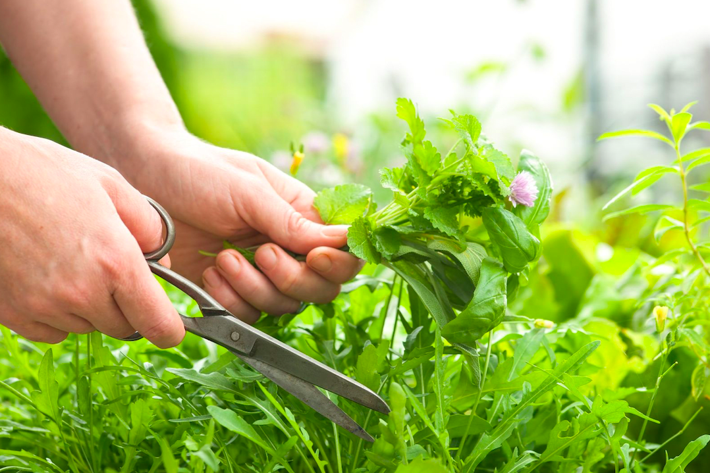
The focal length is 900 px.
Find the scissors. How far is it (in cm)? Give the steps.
Position in the image: (264, 348)
Endpoints: (145, 254), (373, 439)
Size in pixels = √((373 - 145)² + (439 - 254)²) = 294 px
Real size ≈ 16.5 cm
Depth = focal length × real size / size in pixels = 900 × 16.5 / 294 = 50.5 cm
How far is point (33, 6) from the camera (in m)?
0.681
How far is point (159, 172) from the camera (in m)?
0.612
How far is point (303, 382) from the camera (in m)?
0.500
